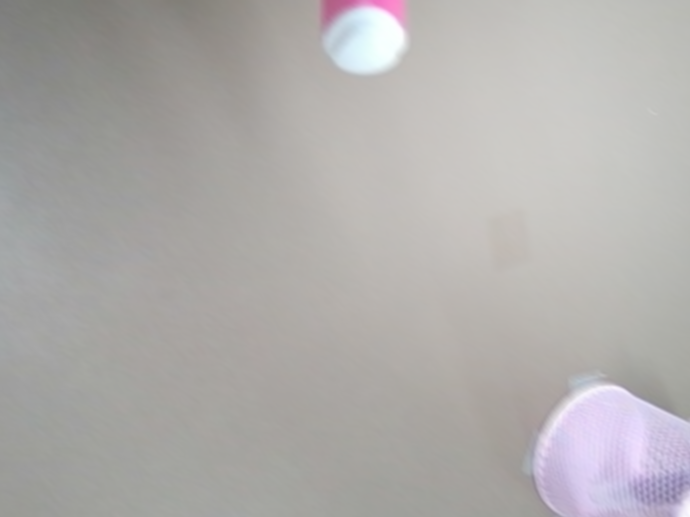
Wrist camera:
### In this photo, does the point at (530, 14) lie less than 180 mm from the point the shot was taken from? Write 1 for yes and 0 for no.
0

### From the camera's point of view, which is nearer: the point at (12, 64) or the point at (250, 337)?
The point at (12, 64)

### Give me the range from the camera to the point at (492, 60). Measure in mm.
379 mm

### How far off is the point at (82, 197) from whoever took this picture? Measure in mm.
308 mm

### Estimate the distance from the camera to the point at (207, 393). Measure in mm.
349 mm

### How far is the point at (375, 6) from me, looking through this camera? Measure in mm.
134 mm

